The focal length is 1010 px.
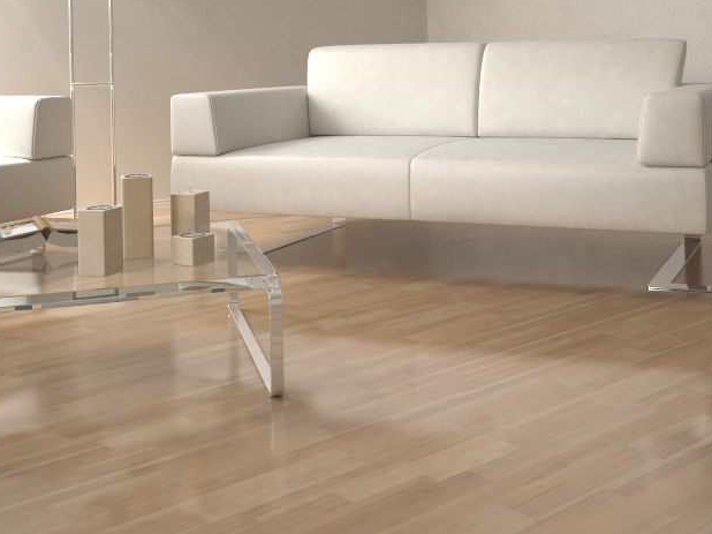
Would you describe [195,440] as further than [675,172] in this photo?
No

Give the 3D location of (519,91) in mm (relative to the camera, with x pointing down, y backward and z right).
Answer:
(-610, -3512, 575)

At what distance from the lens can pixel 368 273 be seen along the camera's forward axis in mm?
3307

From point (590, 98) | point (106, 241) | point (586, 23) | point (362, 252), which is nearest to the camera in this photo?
point (106, 241)

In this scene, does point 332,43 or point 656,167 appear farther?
point 332,43

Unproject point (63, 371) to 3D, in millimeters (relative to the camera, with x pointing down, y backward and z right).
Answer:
(222, -2426, -649)

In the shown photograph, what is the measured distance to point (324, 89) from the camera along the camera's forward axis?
12.7ft

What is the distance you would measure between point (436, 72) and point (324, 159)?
699 millimetres

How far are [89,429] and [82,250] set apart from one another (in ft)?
1.19

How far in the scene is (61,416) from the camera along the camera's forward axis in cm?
214

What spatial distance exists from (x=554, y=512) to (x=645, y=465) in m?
0.24

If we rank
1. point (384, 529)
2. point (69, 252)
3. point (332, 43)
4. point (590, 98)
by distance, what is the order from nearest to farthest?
point (384, 529)
point (69, 252)
point (590, 98)
point (332, 43)

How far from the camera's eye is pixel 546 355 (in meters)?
2.38

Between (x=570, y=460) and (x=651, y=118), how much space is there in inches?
49.5

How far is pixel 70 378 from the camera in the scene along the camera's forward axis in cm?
237

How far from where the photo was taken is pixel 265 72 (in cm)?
534

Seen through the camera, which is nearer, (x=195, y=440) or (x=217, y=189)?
(x=195, y=440)

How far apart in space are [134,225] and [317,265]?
118cm

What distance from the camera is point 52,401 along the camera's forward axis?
87.7 inches

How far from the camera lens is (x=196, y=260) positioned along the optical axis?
7.40 feet

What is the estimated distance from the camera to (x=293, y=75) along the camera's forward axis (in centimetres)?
545

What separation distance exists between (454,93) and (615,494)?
7.18ft

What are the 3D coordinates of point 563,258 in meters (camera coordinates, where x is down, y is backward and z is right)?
(-0.02, -3.42, 0.70)
